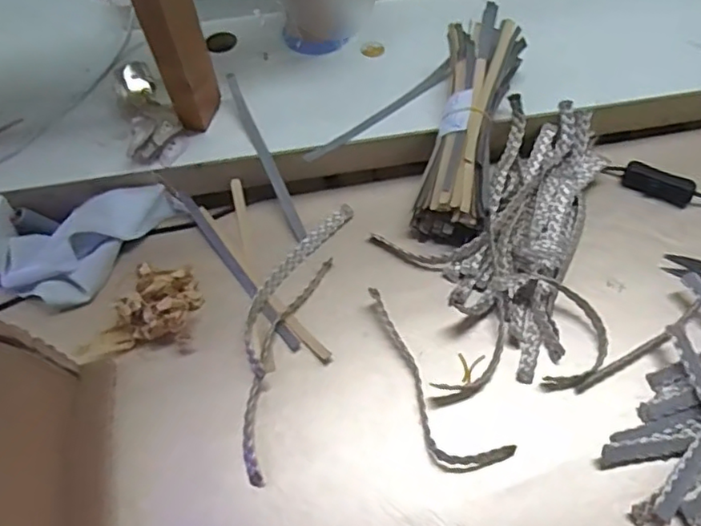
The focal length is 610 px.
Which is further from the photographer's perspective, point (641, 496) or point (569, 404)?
point (569, 404)

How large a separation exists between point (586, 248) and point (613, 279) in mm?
34

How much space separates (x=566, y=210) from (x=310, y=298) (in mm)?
231

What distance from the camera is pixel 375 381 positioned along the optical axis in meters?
0.46

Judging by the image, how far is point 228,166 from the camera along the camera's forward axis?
0.55 m

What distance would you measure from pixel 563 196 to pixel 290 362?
10.63 inches

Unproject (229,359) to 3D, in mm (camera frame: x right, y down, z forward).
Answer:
(-90, 72, 465)

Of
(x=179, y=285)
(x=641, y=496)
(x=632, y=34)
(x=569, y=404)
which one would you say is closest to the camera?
(x=641, y=496)

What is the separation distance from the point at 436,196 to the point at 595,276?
5.75 inches

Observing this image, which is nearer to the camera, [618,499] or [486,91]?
[618,499]

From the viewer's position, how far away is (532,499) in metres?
0.40

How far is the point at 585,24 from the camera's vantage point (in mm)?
618

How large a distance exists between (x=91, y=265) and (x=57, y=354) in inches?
3.91

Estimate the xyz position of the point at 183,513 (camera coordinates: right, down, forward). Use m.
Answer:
(-0.108, 0.162, 0.409)

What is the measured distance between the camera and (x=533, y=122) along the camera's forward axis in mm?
560

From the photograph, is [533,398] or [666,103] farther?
[666,103]

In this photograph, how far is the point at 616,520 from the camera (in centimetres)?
39.3

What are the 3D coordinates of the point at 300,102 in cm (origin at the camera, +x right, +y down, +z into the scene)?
(-4.6, -15.4, 57.6)

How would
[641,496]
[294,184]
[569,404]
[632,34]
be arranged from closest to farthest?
[641,496] → [569,404] → [294,184] → [632,34]

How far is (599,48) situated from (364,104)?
0.829 ft

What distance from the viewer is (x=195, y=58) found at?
523mm

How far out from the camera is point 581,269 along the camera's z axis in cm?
49.3

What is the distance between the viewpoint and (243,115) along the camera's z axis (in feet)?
1.84
